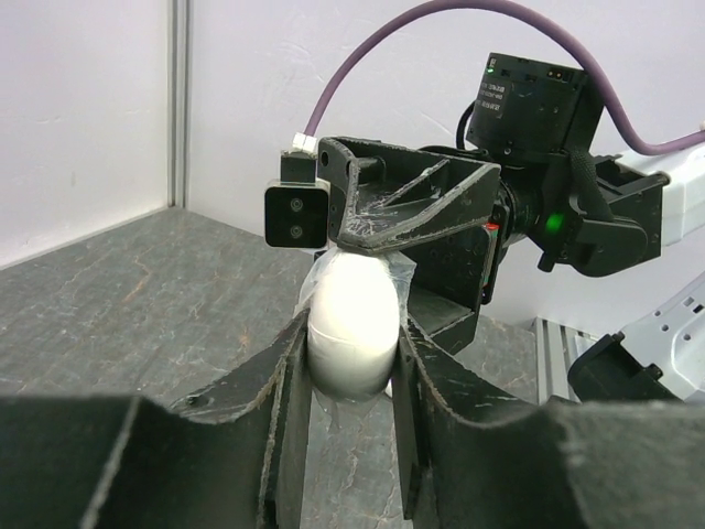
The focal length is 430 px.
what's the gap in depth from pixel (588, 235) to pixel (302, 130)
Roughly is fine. Approx. 49 centimeters
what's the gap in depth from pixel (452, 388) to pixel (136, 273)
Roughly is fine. Approx. 53 centimeters
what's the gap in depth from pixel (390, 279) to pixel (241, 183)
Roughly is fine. Approx. 70 centimeters
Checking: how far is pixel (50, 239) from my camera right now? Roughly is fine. Approx. 65 centimeters
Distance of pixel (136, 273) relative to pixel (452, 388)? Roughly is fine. Approx. 63 centimeters
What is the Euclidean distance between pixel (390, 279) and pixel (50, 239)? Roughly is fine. Approx. 71 centimeters
